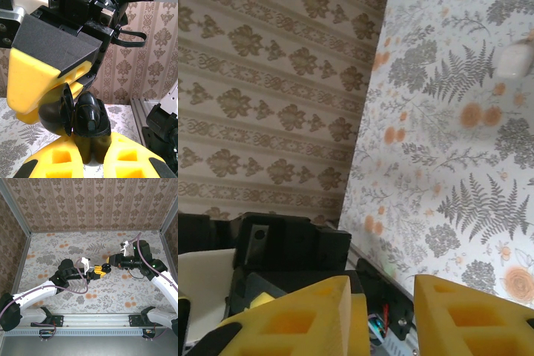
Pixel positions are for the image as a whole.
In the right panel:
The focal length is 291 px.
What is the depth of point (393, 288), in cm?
54.3
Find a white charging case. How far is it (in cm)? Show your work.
Pixel: (513, 61)
Endpoints: (501, 55), (530, 64)
Apparent size = sqrt((530 - 501)**2 + (64 - 55)**2) = 30 px
Real size ~ 4.1 cm
Depth = focal length * real size / apparent size = 291 * 4.1 / 30 = 39.8 cm
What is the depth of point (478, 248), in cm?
41.1
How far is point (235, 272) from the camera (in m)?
0.164
